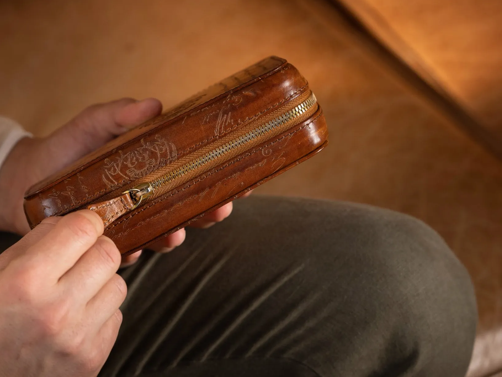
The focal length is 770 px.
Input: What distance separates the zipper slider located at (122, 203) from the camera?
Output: About 17.7 in from the camera.
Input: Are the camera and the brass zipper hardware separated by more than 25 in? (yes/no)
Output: No
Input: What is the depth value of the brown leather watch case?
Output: Its depth is about 17.8 in.
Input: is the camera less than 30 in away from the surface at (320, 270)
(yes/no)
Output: Yes
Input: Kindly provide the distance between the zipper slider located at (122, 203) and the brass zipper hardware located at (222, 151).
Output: Best guess: 2.6 in.
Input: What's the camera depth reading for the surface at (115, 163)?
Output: Depth: 17.7 in.
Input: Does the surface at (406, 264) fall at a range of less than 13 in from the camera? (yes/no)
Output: No
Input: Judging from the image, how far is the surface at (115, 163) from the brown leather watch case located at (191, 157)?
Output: ~1.7 in
